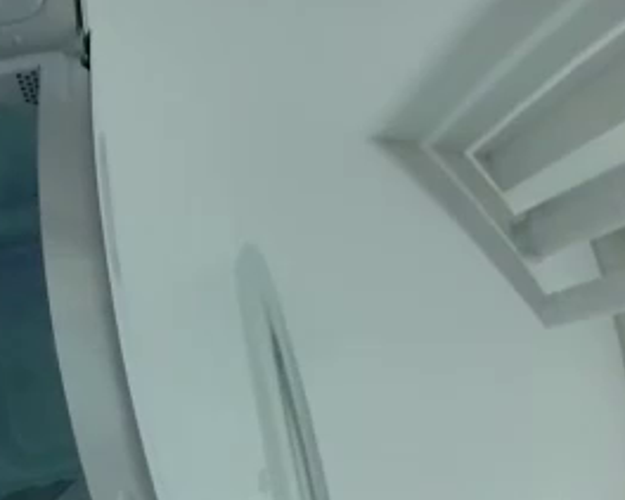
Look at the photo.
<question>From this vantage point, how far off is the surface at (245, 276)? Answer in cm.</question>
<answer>Approx. 57.6 cm</answer>
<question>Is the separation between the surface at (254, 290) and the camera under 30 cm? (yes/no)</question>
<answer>No</answer>
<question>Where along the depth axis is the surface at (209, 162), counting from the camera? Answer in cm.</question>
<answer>Approx. 64.1 cm</answer>
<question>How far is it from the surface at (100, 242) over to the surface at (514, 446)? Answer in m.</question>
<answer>Approx. 0.927 m</answer>
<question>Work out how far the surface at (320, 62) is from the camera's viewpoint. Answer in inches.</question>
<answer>Approx. 24.8 in</answer>
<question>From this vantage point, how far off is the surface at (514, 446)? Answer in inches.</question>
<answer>Approx. 27.8 in</answer>
